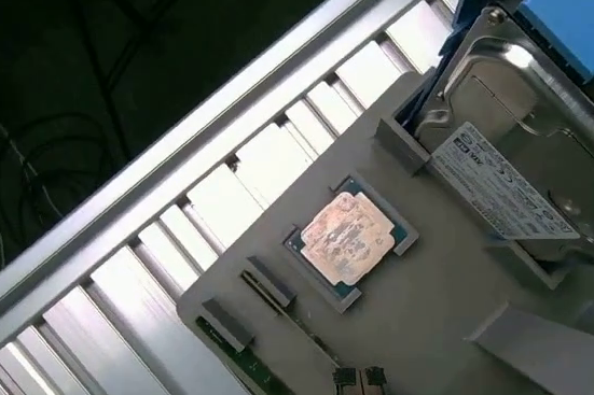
in this photo, which way does the square silver processor chip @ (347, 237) have to slide to end up at the hard drive: right or left? right
Which direction in the image, down or up, should the hard drive be moved toward the square silver processor chip? down
From the camera's point of view, does the hard drive need to move closer or farther to get to the square silver processor chip? farther
